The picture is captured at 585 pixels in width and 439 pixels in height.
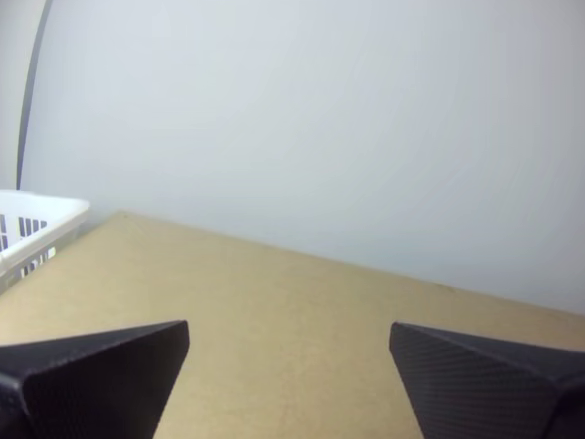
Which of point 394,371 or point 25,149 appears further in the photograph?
point 25,149

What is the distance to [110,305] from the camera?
0.304 metres

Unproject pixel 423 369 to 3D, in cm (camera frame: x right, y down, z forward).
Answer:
(3.7, 4.1, 8.5)

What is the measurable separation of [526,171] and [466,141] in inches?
7.26

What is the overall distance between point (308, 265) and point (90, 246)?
12.67 inches

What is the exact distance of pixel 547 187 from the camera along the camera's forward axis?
67.0cm

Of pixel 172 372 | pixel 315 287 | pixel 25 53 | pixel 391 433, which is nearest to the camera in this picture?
pixel 172 372

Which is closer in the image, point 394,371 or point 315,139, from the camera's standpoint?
point 394,371

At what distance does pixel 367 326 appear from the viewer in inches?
15.51

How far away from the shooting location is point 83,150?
2.115 feet

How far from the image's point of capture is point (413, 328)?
93 millimetres

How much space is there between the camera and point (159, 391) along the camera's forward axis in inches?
3.20

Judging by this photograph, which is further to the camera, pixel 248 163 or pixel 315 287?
pixel 248 163

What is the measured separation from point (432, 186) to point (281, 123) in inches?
12.98

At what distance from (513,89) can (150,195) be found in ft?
2.662

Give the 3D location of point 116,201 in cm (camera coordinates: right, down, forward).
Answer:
(-37.5, -4.3, 67.0)

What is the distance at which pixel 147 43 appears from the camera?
59.4 cm

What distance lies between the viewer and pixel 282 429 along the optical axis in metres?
0.220

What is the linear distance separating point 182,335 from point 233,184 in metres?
0.580

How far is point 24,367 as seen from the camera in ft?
0.133

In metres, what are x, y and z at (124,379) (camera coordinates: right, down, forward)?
(-0.038, 0.036, 0.065)

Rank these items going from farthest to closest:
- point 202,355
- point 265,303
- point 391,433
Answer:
point 265,303 > point 202,355 > point 391,433

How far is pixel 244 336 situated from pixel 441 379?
0.271 m
